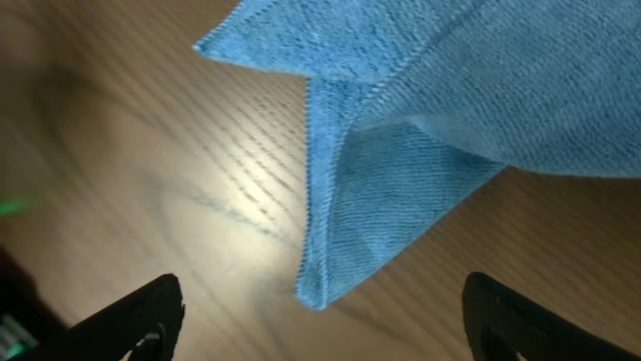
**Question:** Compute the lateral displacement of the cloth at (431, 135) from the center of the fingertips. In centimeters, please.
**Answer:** I need to move sideways to line up with the cloth at (431, 135), and the move is 5.2 centimeters to the right.

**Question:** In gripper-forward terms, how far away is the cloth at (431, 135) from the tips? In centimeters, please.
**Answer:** The gripper's remaining advance to be level with the cloth at (431, 135) is 7.4 centimeters.

